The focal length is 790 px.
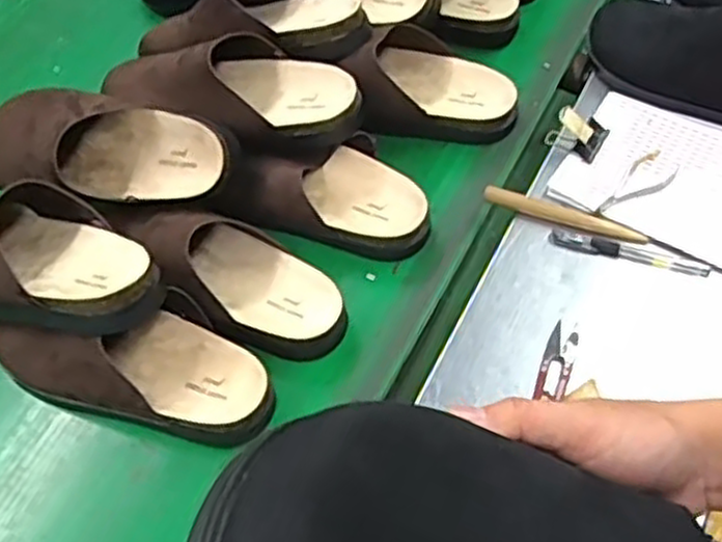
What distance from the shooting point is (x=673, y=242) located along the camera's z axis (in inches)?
28.54

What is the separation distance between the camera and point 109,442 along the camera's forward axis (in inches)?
27.72

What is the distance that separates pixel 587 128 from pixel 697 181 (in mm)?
120

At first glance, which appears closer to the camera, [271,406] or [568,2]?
[271,406]

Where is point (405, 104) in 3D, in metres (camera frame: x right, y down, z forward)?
(0.047, -0.172, 0.814)

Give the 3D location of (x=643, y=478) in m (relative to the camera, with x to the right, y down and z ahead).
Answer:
(0.120, 0.087, 0.326)

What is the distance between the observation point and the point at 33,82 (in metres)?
0.955

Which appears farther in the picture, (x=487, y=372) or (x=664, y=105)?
(x=664, y=105)

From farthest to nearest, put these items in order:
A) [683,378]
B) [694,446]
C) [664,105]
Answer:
1. [664,105]
2. [683,378]
3. [694,446]

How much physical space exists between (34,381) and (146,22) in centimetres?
48.8

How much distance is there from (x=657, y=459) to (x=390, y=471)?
5.33 inches

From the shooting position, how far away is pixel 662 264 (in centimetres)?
72.0

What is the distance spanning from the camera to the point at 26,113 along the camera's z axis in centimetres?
77.9

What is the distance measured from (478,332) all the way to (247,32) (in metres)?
0.379

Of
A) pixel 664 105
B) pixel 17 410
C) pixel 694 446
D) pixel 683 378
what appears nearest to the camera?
pixel 694 446

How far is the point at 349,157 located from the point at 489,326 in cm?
23.5

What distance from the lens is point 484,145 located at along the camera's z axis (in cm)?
82.9

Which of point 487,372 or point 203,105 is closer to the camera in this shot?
point 487,372

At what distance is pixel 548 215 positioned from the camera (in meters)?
0.755

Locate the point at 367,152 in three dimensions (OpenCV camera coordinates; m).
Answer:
(0.008, -0.120, 0.803)

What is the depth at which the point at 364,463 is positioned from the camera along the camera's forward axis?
0.255 meters

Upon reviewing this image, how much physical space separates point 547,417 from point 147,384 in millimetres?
455

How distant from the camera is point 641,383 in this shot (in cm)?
66.6
